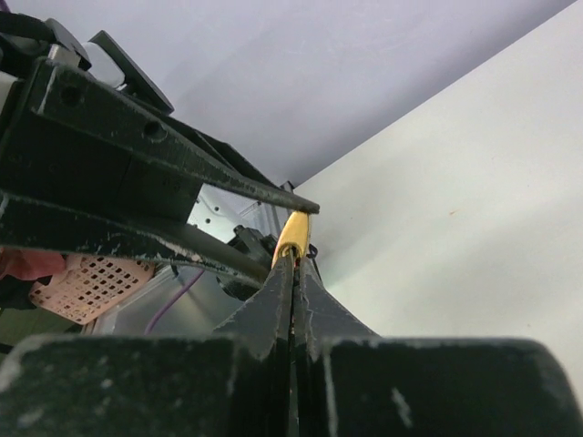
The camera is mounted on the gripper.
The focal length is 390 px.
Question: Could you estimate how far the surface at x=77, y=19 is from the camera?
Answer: Approx. 603 mm

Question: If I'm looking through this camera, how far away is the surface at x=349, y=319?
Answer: Approx. 86 mm

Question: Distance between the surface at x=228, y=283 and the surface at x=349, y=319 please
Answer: Approx. 397 mm

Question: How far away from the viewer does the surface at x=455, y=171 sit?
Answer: Approx. 561 mm

